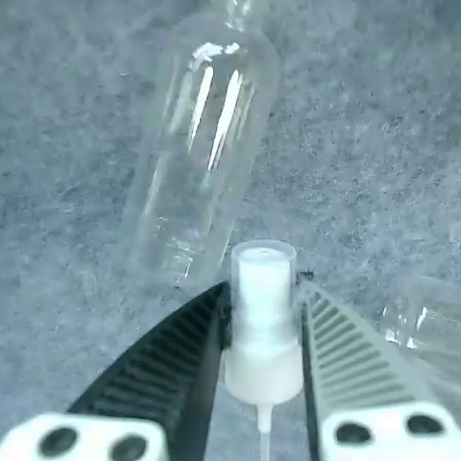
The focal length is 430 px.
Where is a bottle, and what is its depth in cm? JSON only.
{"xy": [218, 81], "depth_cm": 17.6}
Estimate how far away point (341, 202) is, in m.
0.181
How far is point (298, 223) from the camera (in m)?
0.186
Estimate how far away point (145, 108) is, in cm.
18.2
